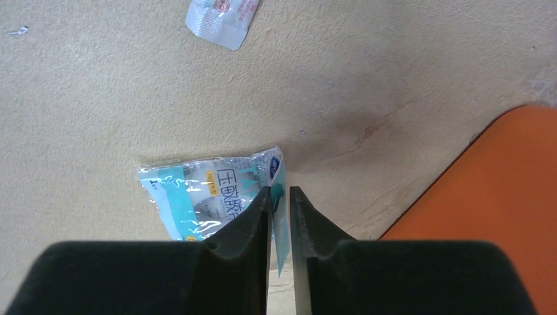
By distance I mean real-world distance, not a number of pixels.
The point at column 54, row 194 and the point at column 193, row 224 are seven centimetres apart.
Taking depth into account, the point at column 232, row 81 and the point at column 318, row 139 are five centimetres apart.
The distance between the lens and the point at column 54, row 194 is fifteen centimetres.
